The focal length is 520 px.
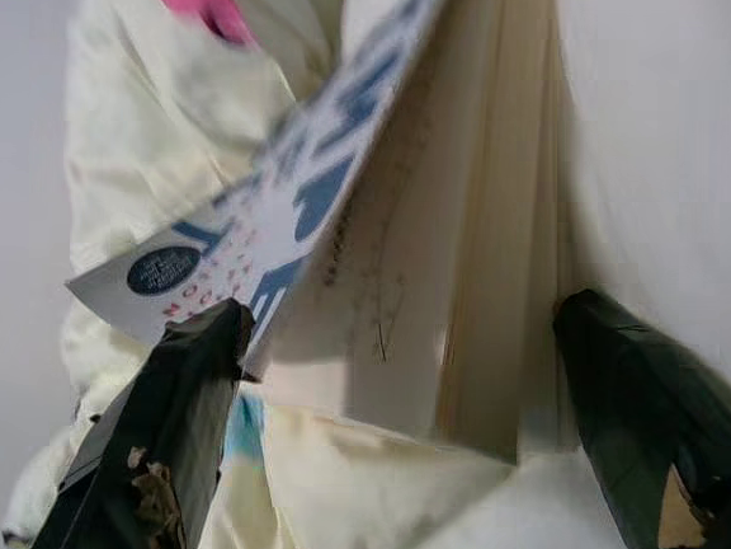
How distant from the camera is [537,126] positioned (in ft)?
0.35

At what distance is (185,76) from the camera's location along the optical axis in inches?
10.65

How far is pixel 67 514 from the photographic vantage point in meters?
0.06

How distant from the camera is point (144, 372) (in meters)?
0.08

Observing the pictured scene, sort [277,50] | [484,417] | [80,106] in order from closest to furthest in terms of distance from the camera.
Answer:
[484,417] < [277,50] < [80,106]

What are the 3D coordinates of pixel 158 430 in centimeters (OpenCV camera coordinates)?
(-2.8, 2.1, 6.9)

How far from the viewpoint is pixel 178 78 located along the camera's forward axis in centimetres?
27.2

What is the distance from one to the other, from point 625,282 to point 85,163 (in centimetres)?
37.1

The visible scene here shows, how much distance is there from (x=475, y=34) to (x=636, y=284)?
0.204 ft

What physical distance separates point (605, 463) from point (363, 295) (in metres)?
0.06

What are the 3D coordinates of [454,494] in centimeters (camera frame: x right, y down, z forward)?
(2.1, 5.1, 12.2)

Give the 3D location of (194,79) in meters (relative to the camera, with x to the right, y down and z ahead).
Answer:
(-0.092, -0.105, 0.271)

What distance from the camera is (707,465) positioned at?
0.210 ft

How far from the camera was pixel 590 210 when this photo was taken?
0.345 feet

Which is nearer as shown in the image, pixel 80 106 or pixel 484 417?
pixel 484 417

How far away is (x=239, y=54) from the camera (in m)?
0.26

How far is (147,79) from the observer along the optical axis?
29.2cm

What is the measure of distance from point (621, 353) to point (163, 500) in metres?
0.07

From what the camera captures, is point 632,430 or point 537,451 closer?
point 632,430

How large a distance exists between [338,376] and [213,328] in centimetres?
3.8

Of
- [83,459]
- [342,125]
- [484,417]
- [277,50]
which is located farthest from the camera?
[277,50]

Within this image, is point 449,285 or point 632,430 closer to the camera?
point 632,430

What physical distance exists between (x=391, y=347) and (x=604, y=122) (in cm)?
6.2
